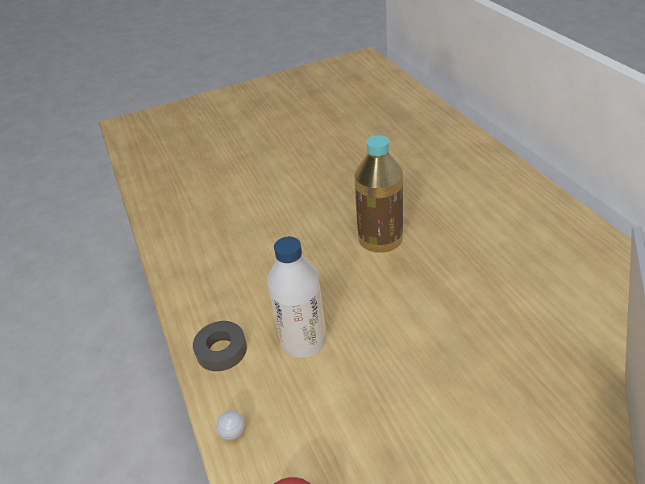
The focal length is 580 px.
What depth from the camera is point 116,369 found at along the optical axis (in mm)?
1547

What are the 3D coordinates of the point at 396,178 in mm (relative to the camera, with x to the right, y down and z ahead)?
(100, -85, 788)

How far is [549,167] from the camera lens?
1024 millimetres

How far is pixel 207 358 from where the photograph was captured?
72.0 centimetres

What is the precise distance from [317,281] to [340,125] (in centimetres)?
54.5

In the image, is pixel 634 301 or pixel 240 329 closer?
pixel 634 301

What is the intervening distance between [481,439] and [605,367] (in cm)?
18.1

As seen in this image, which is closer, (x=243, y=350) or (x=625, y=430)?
(x=625, y=430)

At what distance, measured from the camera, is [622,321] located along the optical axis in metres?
0.73

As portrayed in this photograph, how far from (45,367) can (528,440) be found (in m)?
1.36

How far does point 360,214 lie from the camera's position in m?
0.83

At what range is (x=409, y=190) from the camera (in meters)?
0.97

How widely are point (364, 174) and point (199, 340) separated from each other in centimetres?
30.7

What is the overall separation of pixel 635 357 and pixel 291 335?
0.37m

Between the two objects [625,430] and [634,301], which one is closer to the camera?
[634,301]

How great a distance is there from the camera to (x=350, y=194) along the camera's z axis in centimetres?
97.3

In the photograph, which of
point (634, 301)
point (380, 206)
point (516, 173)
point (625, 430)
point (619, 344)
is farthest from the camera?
point (516, 173)

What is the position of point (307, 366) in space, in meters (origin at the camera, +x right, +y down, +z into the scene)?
(-0.018, 0.154, 0.721)

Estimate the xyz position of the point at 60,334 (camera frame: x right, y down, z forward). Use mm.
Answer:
(-742, 262, 1656)

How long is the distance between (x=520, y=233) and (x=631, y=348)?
1.027 ft

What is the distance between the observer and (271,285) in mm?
667

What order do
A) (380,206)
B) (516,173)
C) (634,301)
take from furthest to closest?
(516,173) → (380,206) → (634,301)

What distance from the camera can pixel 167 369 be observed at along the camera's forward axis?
153.2 cm
